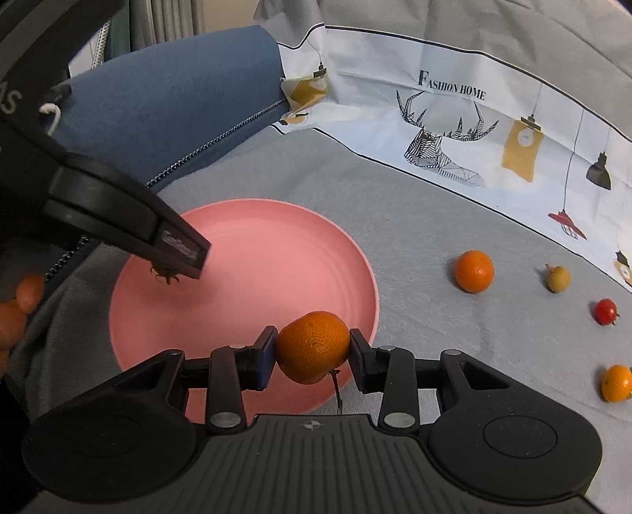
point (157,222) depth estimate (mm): 91
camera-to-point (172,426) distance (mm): 51
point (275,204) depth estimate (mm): 266
